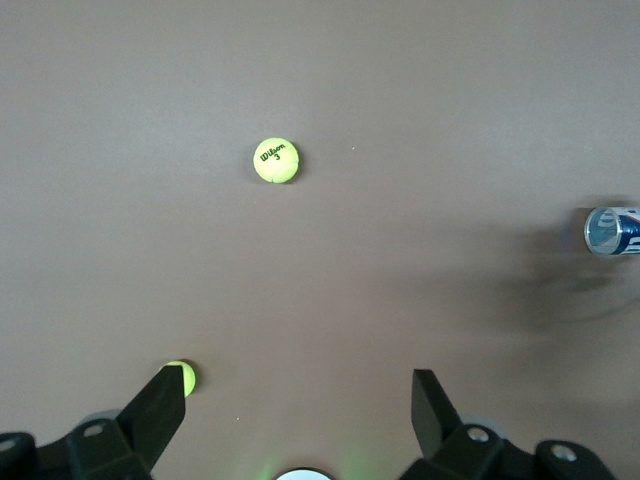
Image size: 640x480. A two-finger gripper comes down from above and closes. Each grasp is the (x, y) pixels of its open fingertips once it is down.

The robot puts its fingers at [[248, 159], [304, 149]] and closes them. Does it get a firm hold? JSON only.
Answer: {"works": true}

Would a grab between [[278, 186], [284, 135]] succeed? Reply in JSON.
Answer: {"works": true}

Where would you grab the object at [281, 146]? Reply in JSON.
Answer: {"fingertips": [[272, 188], [283, 133]]}

